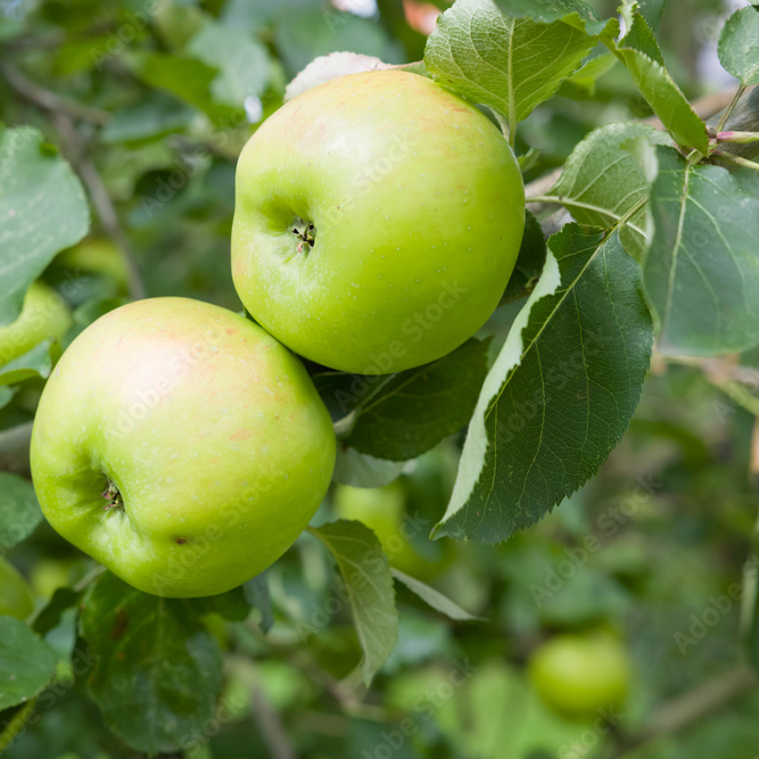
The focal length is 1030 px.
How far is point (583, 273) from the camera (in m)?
0.248
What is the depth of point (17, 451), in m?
0.309
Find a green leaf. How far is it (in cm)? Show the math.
Location: (554, 390)
Edge pixels: (484, 541), (618, 238)
Size in pixels = sqrt((618 - 484)^2 + (541 - 238)^2) = 331 px
Real size ≈ 8.0 cm
Depth = focal length * real size / size in pixels = 1030 * 8.0 / 331 = 24.9 cm
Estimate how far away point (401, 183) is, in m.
0.231
